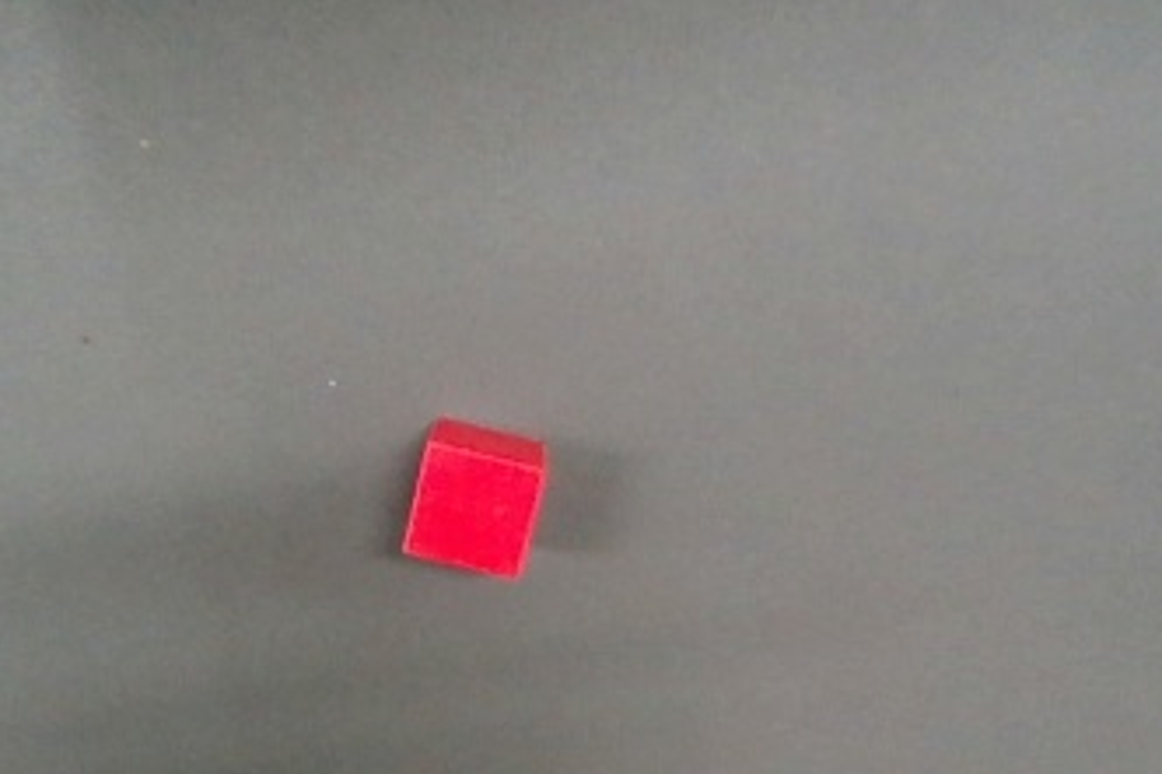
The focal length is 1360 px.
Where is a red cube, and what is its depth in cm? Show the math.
Position in the image: (484, 474)
Edge pixels: (461, 565), (492, 432)
Size in pixels = √((492 - 461)² + (565 - 432)²) = 137 px
Physical size ≈ 4.0 cm
Distance from the camera = focal length × physical size / size in pixels = 1360 × 4.0 / 137 = 39.7 cm
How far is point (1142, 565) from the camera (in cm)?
44.2
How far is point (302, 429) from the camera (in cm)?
41.7
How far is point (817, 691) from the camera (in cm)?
44.9
